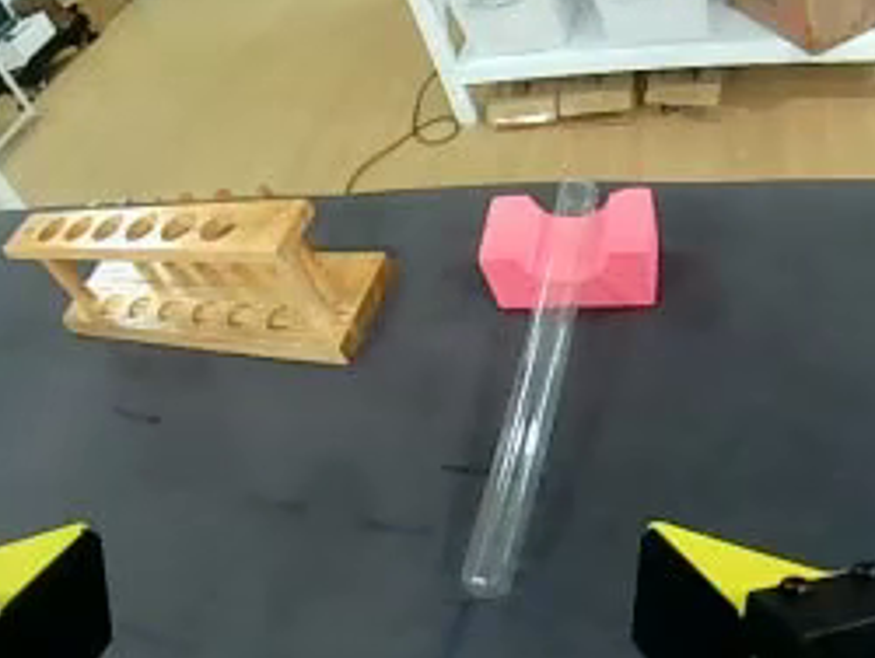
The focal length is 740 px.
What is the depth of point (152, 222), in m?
0.395
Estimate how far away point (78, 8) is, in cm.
371.6
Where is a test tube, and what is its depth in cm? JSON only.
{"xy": [516, 477], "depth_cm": 30.1}
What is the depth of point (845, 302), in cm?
29.5
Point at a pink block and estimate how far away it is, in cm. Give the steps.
Location: (607, 250)
Endpoints: (480, 251), (655, 246)
Size in pixels = √((655 − 480)² + (251 − 246)²) = 175 px
Real size ≈ 8.2 cm
Distance = focal length × real size / size in pixels = 740 × 8.2 / 175 = 34.7 cm
